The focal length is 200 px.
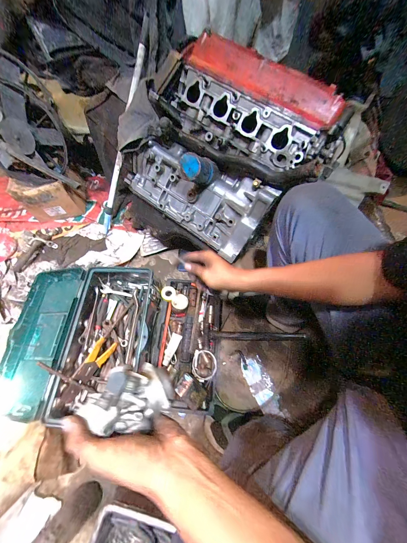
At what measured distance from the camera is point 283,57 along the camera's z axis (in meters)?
0.76

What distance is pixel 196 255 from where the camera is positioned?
0.45m

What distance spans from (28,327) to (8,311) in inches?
5.19

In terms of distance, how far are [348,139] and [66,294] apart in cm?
114.4

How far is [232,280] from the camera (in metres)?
0.40

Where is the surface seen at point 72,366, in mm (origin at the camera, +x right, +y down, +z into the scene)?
(-416, 302, 637)

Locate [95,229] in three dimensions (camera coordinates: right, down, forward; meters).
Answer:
(-0.494, -0.193, 0.913)

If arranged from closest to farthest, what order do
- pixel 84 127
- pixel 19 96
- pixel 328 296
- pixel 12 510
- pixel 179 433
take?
1. pixel 179 433
2. pixel 328 296
3. pixel 12 510
4. pixel 19 96
5. pixel 84 127

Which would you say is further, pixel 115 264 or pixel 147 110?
pixel 115 264

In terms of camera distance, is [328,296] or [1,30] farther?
[1,30]

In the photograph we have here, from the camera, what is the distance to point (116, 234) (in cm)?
90.7

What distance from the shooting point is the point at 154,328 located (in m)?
0.70

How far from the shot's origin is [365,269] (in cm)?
33.6

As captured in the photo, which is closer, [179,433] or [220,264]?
[179,433]

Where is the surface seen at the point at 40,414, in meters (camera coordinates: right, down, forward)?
(-0.446, 0.390, 0.546)

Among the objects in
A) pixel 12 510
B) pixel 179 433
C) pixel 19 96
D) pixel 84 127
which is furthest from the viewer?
pixel 84 127

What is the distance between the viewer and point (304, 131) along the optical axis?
49.3 centimetres

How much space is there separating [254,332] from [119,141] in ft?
2.49

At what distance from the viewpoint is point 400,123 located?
947 millimetres

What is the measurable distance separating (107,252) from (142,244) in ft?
0.50

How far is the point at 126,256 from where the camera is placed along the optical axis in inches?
33.44

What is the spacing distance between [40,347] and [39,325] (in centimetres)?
9.1

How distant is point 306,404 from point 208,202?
694mm
